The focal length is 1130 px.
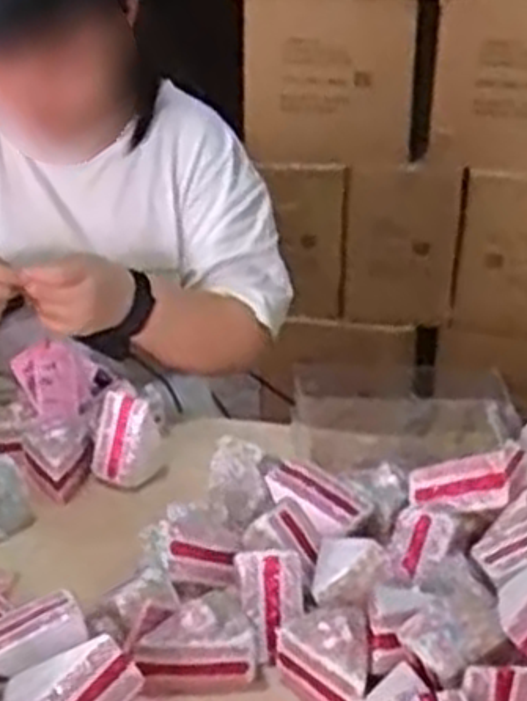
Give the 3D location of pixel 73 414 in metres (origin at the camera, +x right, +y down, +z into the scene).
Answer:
(-0.204, 0.068, 1.202)

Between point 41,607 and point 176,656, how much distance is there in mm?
112

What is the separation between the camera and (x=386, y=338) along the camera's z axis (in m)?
2.633

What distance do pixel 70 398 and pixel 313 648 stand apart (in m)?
0.488

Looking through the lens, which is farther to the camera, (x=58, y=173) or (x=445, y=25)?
(x=445, y=25)

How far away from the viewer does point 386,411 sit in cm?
141.9

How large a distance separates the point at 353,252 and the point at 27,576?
201.7 centimetres

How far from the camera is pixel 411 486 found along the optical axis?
3.513 feet

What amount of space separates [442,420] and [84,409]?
0.442 metres

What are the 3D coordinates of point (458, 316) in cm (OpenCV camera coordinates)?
(48.1, -7.7, 289.6)

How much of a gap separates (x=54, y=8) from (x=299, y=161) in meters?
1.677

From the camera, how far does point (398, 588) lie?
926 millimetres

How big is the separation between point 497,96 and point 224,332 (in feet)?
5.030

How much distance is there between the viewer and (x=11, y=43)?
48.26 inches

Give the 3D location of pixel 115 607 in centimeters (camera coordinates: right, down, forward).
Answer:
(-11.8, 20.5, 87.8)

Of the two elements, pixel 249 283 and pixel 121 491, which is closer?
pixel 121 491

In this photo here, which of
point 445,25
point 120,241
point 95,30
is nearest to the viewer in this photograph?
point 95,30

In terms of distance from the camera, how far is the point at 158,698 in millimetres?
849

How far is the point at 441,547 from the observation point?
3.261 ft

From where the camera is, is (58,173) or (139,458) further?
(58,173)

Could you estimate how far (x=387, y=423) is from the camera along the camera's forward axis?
4.620 ft

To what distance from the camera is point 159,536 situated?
0.941 metres

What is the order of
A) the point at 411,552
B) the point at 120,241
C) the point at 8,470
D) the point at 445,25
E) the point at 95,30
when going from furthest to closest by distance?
the point at 445,25 > the point at 120,241 > the point at 95,30 > the point at 8,470 > the point at 411,552
